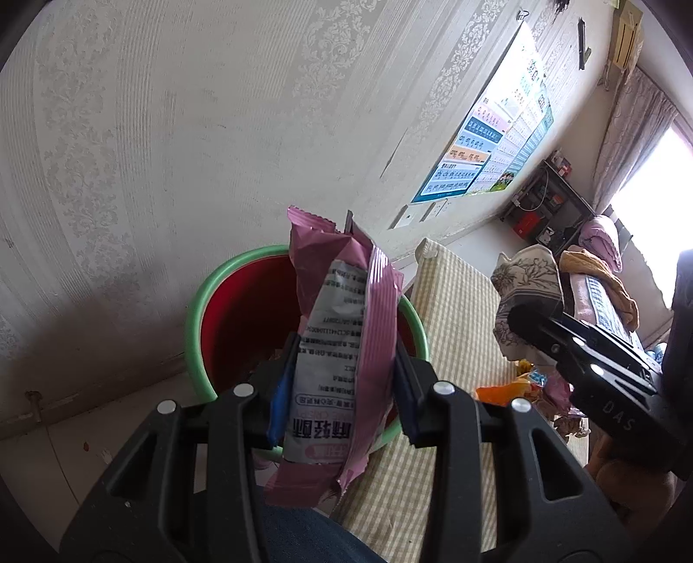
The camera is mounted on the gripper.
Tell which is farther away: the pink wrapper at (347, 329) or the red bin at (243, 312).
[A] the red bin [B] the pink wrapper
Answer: A
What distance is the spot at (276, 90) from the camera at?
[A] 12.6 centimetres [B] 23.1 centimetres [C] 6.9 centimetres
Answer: B
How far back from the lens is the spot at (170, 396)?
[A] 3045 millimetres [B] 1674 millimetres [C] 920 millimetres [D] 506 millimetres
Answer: D
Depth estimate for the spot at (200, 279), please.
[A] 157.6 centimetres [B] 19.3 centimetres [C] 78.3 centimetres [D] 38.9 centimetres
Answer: D
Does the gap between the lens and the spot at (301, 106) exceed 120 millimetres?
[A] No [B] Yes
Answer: B
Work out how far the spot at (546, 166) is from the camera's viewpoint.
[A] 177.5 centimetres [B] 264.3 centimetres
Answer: A
